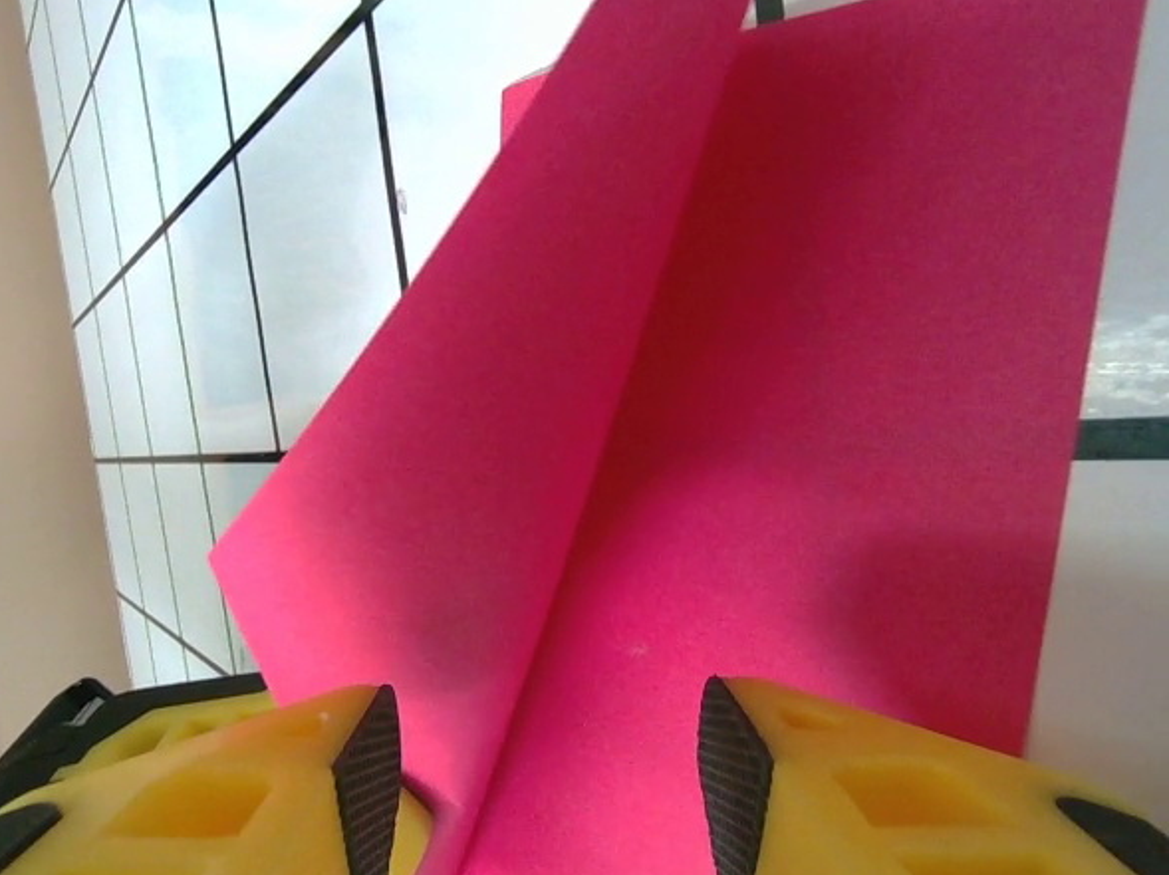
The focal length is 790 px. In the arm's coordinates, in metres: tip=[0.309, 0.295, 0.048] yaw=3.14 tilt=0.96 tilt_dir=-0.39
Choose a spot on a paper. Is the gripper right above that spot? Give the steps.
Paper: pixel (804, 493)
Where the gripper would land: (736, 648)
Gap right in the picture ≈ 0.010 m
Gap up in the picture ≈ 0.025 m
Picture right, in the arm's axes = (cos(yaw), sin(yaw)) = (cos(3.14), sin(3.14)) = (-1.000, 0.002)
Picture up, in the arm's axes = (-sin(yaw), cos(yaw)) = (-0.002, -1.000)
Move = gap right · picture right + gap up · picture up = 0.010 · (-1.000, 0.002) + 0.025 · (-0.002, -1.000) = (-0.010, -0.025) m
Target = tip + move = (0.309, 0.295) + (-0.010, -0.025) = (0.299, 0.270) m
Length of the move = √((-0.010)² + (-0.025)²) = 0.027 m
Lined up (within 0.02 m)? 0.027 ≥ 0.02, so no
